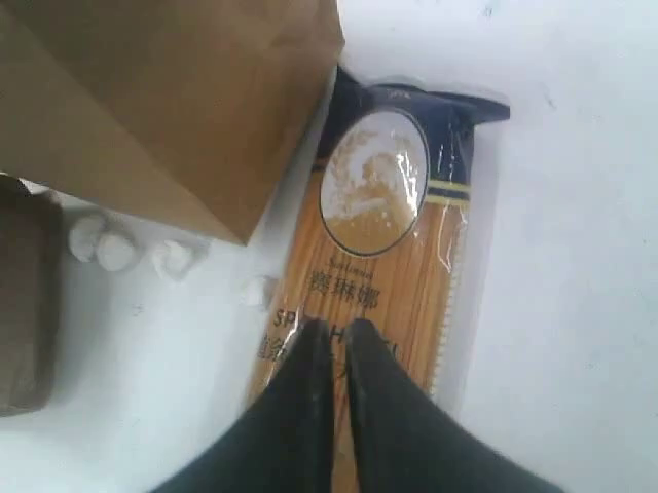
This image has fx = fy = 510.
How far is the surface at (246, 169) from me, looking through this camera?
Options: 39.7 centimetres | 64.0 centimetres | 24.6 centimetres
24.6 centimetres
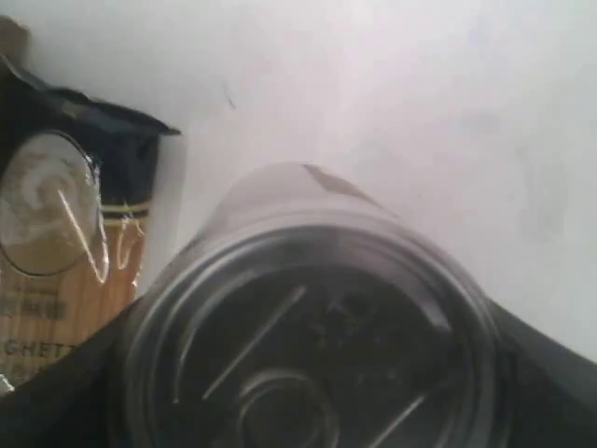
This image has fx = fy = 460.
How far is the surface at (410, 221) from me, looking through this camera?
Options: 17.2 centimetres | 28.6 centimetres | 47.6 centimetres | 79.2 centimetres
28.6 centimetres
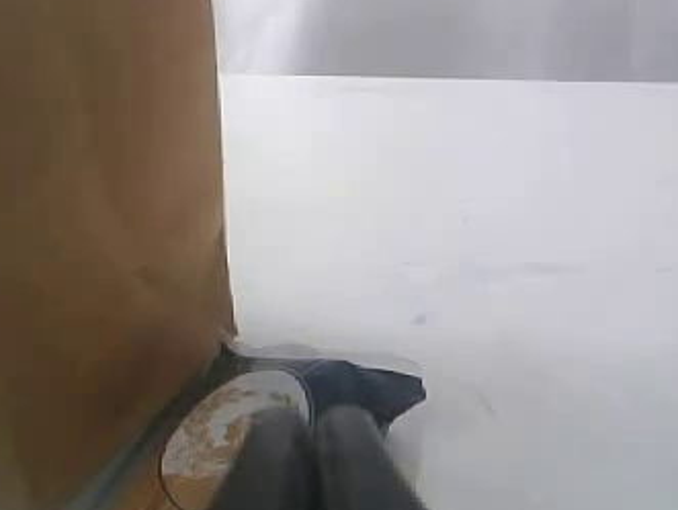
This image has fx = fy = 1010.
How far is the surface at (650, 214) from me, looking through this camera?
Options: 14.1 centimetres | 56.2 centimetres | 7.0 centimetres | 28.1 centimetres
56.2 centimetres
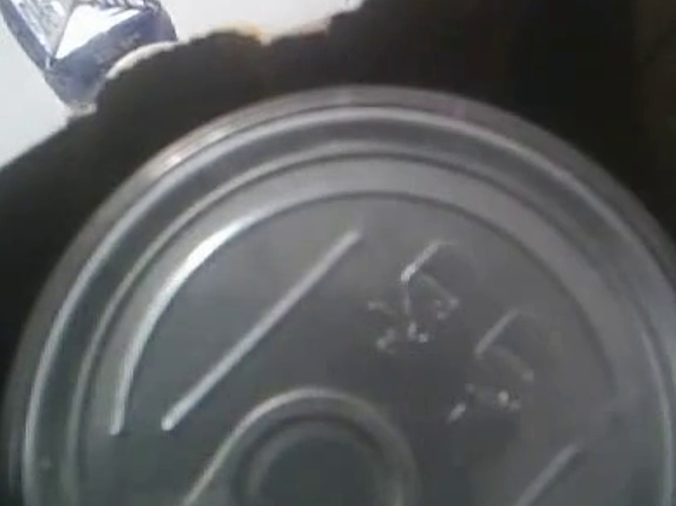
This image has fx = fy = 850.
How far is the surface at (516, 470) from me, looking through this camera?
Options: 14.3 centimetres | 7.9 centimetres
7.9 centimetres
